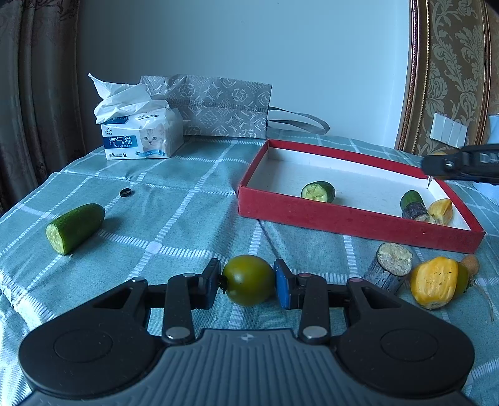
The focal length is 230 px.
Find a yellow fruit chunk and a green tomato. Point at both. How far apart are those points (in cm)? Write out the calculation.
Yellow fruit chunk: at (433, 281), depth: about 13.5 cm
Green tomato: at (249, 279), depth: about 12.6 cm
Offset across the image: about 15.0 cm
Depth offset = 13.5 - 12.6 = 0.9 cm
Distance = sqrt(offset across the image^2 + depth offset^2) = sqrt(15.0^2 + 0.9^2) = 15.0 cm
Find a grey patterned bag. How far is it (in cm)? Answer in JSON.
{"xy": [218, 109], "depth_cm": 45.3}
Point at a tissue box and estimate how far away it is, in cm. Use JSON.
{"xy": [142, 137], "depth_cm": 34.6}
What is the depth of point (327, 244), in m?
0.213
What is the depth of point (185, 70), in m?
0.681
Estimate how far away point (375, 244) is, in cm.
21.2
